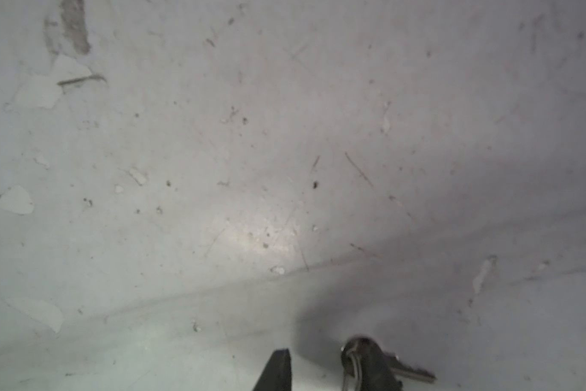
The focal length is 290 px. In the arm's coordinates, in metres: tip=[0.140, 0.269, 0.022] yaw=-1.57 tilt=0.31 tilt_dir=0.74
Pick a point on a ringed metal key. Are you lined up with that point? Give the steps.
Ringed metal key: pixel (411, 369)
Going straight down, the gripper lands at: (325, 344)
Gap right in the picture ≈ 0.030 m
Gap up in the picture ≈ -0.005 m
Picture right, in the arm's axes = (cos(yaw), sin(yaw)) = (cos(-1.57), sin(-1.57)) = (0.001, -1.000)
Picture up, in the arm's axes = (-sin(yaw), cos(yaw)) = (1.000, 0.001)
Move = gap right × picture right + gap up × picture up = 0.030 × (0.001, -1.000) + (-0.005) × (1.000, 0.001) = (-0.005, -0.030) m
Target = tip + move = (0.140, 0.269) + (-0.005, -0.030) = (0.135, 0.239) m
Length of the move = √((-0.005)² + (-0.030)²) = 0.030 m
Lined up (within 0.02 m)? 0.030 ≥ 0.02, so no
